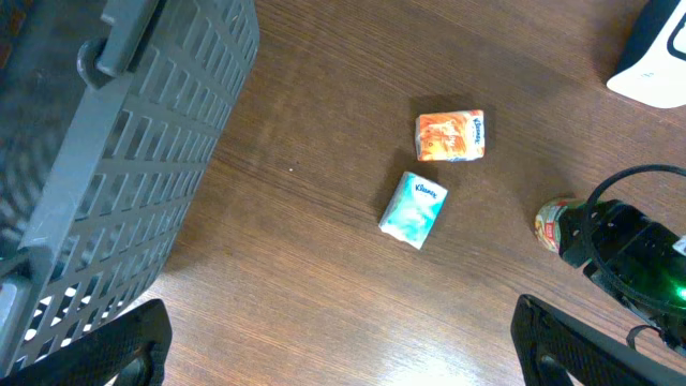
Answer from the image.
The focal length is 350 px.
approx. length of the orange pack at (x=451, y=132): 3.1 inches
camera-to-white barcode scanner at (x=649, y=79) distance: 15.0 inches
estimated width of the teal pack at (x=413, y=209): 2.1 inches
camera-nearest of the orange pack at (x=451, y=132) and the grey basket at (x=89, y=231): the grey basket
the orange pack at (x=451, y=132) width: 2.1 inches
